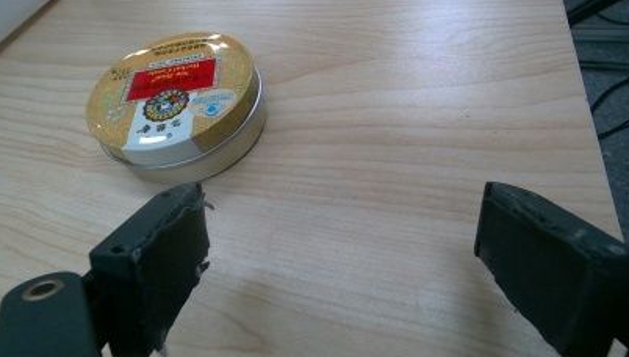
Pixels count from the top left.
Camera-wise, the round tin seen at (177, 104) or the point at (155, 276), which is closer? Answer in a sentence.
Out of the round tin seen at (177, 104) and the point at (155, 276), closest to the camera is the point at (155, 276).
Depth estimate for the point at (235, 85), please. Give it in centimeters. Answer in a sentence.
From where the picture was taken, the point at (235, 85) is about 13.2 cm away.
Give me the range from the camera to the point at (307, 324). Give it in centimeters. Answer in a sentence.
The point at (307, 324) lies at roughly 10.2 cm from the camera.
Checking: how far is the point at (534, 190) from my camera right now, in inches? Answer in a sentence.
The range from the camera to the point at (534, 190) is 4.6 in.
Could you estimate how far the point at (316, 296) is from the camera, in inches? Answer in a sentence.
The distance from the camera to the point at (316, 296) is 4.2 in.
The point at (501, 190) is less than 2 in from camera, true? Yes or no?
No.
